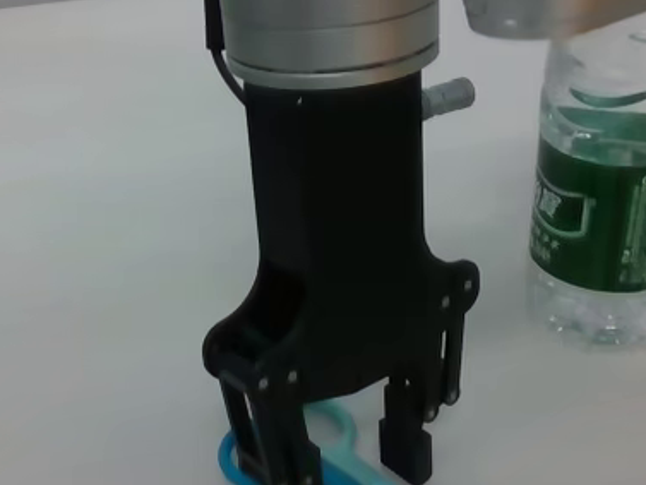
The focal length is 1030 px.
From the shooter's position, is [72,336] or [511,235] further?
[511,235]

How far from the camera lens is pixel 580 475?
355 mm

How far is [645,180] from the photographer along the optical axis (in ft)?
1.212

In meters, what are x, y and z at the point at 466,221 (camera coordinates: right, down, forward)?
(0.069, -0.010, 0.498)

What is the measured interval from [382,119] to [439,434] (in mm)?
149

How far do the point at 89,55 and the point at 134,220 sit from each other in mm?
228

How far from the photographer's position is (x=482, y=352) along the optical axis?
0.414m

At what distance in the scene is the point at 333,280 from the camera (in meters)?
0.280

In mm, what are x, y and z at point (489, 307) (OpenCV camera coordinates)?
(70, 27, 438)

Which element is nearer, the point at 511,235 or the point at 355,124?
the point at 355,124

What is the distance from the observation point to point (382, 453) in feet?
1.167

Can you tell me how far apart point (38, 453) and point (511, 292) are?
206mm

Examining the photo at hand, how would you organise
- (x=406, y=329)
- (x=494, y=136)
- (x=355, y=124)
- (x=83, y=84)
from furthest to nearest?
1. (x=83, y=84)
2. (x=494, y=136)
3. (x=406, y=329)
4. (x=355, y=124)

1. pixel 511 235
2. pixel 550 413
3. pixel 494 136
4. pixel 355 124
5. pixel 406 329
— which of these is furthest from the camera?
pixel 494 136

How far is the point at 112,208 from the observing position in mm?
519

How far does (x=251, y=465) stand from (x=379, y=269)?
9.2 centimetres

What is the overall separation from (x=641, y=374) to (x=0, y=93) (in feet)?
1.411

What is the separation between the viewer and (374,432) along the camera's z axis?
0.376 meters

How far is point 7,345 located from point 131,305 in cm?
5.4

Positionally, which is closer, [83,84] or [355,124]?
[355,124]

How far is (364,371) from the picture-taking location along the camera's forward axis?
0.980ft

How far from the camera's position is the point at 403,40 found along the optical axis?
0.256 m

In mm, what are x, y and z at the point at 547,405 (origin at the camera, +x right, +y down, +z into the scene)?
(82, 60, 386)
